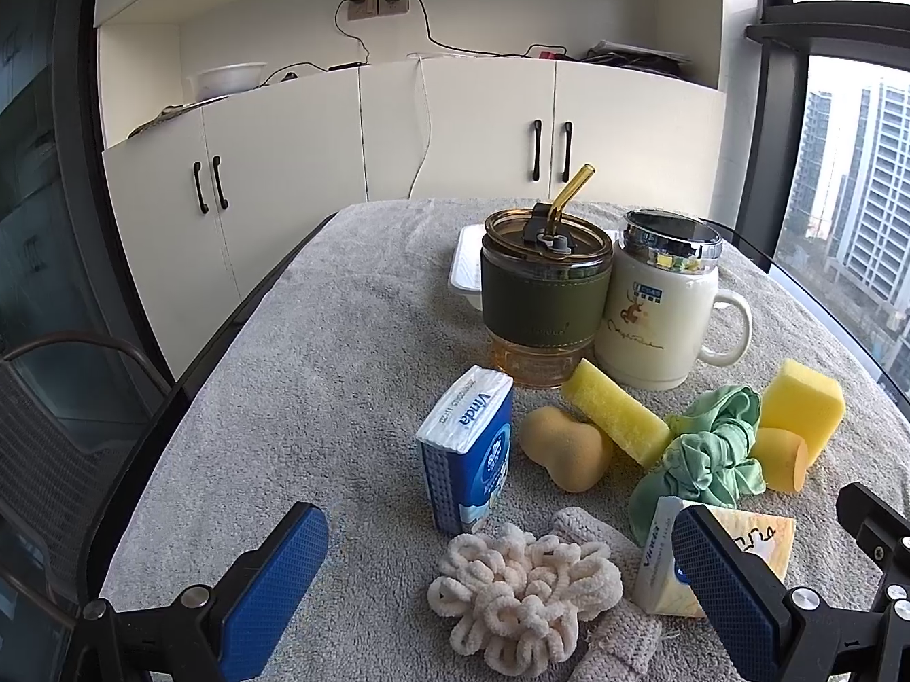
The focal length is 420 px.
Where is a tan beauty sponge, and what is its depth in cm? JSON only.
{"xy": [566, 454], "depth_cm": 21.9}
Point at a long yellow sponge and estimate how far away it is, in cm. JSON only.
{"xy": [614, 413], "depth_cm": 21.9}
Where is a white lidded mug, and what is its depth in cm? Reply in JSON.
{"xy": [665, 314], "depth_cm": 26.4}
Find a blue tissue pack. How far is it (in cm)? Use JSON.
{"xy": [467, 457], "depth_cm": 16.8}
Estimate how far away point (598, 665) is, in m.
0.144
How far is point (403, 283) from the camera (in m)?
0.432
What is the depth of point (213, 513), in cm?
20.8
